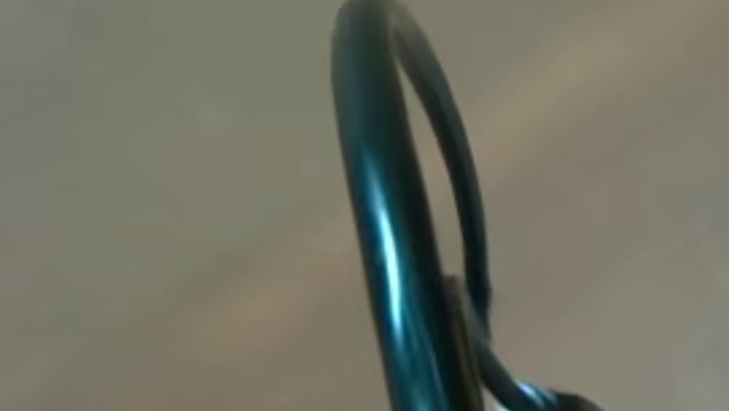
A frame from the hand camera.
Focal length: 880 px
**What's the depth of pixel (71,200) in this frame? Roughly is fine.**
62 centimeters

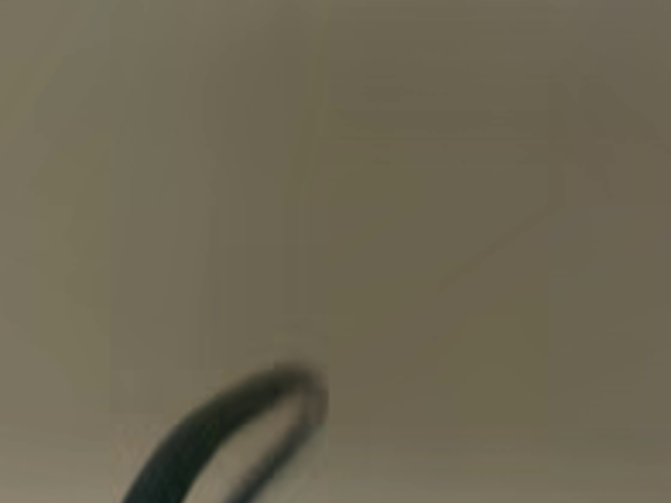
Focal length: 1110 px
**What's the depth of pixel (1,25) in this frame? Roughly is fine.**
32 centimeters

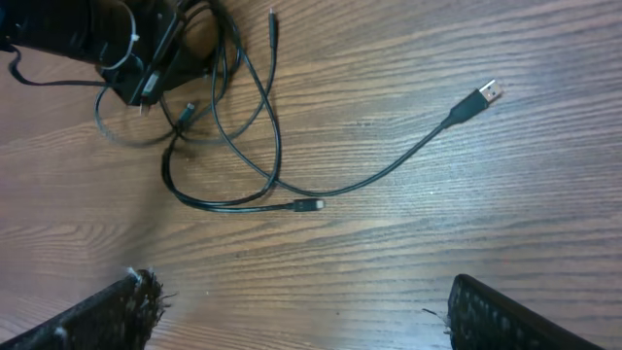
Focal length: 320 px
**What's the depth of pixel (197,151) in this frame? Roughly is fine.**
39 centimeters

